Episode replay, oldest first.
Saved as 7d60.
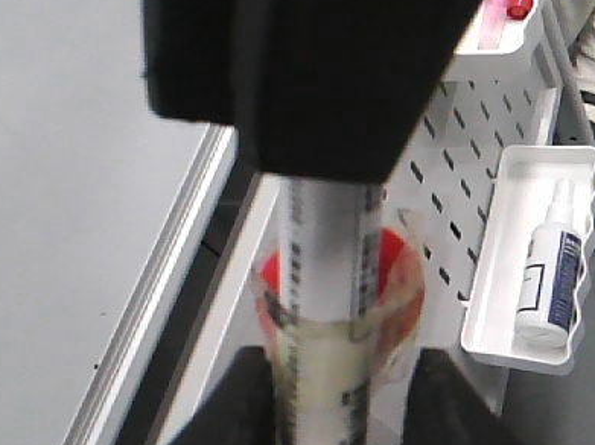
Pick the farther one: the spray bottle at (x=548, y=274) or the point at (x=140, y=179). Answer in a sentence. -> The spray bottle at (x=548, y=274) is more distant.
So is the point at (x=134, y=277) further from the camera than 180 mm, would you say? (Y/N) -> Y.
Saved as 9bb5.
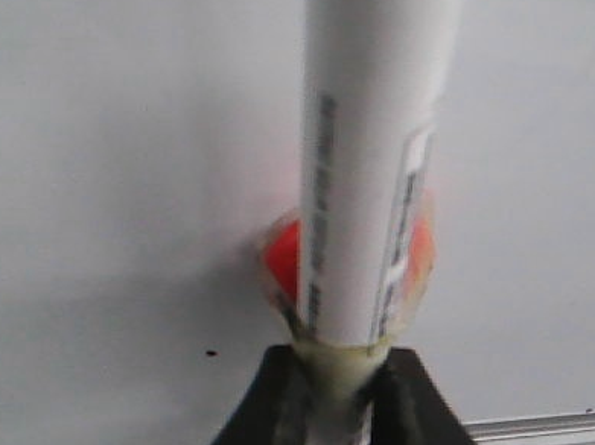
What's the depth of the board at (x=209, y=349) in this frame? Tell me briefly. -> 156 mm, roughly.
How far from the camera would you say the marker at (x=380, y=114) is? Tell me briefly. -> 69 mm from the camera.
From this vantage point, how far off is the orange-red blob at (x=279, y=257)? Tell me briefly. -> About 118 mm from the camera.
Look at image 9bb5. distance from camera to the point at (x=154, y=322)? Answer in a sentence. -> I'd estimate 146 mm.
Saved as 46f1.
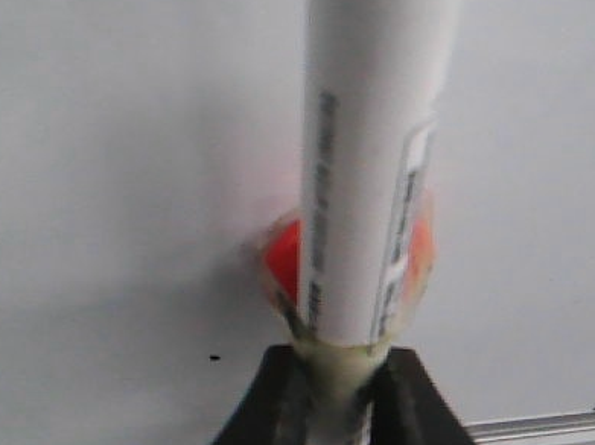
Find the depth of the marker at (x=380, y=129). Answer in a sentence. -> The camera is 71 mm from the marker at (x=380, y=129).
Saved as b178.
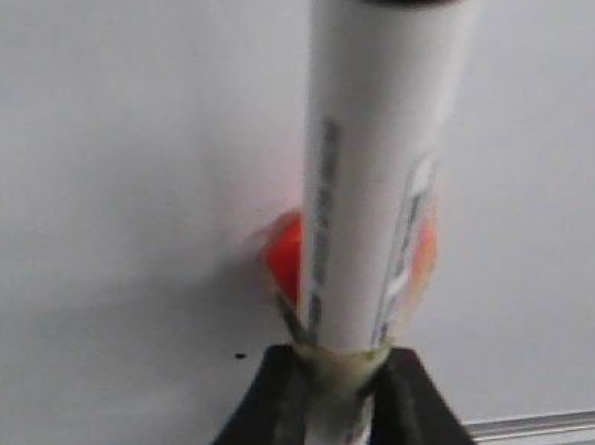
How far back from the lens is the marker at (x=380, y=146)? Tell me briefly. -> Close to 75 mm.
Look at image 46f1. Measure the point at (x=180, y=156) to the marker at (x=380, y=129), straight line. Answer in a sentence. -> They're about 52 mm apart.
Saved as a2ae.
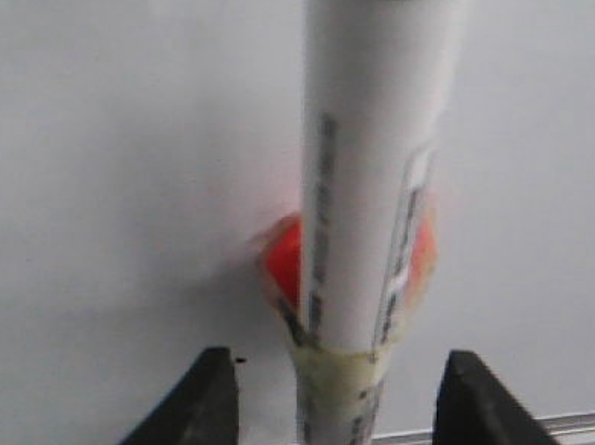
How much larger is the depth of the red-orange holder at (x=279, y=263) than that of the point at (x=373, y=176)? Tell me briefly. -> Roughly 46 mm.
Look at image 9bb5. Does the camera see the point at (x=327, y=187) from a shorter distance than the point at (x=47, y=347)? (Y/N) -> Y.
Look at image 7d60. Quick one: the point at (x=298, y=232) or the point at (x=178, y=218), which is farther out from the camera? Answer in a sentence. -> The point at (x=178, y=218) is further.
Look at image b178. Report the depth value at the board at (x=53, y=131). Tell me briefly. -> 108 mm from the camera.
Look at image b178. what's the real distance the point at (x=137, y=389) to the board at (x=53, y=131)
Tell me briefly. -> Around 73 mm.
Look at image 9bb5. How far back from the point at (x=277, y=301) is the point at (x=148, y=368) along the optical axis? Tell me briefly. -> 40 mm more distance.
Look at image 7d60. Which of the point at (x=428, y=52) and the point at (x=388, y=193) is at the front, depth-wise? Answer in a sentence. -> The nearer one is the point at (x=428, y=52).
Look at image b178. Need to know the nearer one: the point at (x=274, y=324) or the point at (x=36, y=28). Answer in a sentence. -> The point at (x=36, y=28) is closest.
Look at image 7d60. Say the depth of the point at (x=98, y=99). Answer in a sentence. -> The point at (x=98, y=99) sits about 282 mm away.
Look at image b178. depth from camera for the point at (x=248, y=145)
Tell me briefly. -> Estimated at 115 mm.
